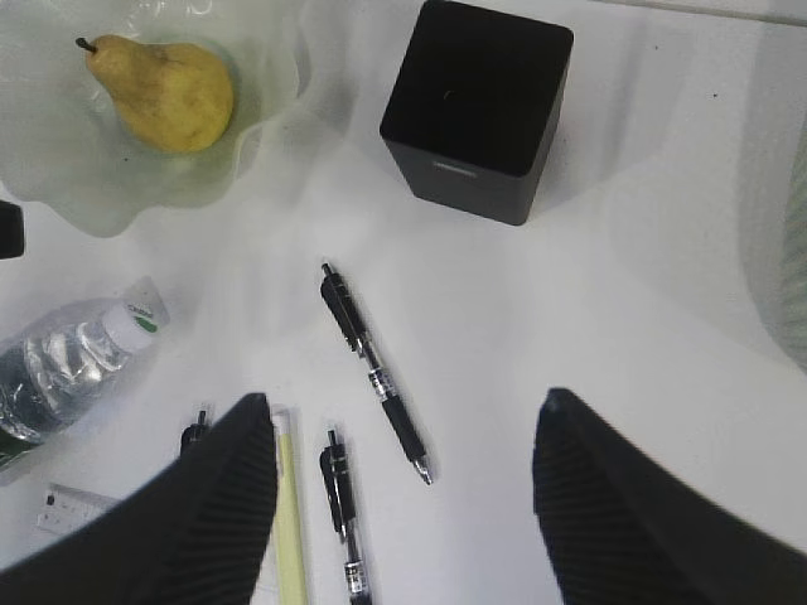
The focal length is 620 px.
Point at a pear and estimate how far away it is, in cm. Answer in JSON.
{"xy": [172, 95], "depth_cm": 37.3}
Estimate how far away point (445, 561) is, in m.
0.36
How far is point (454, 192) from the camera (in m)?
0.35
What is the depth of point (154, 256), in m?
0.43
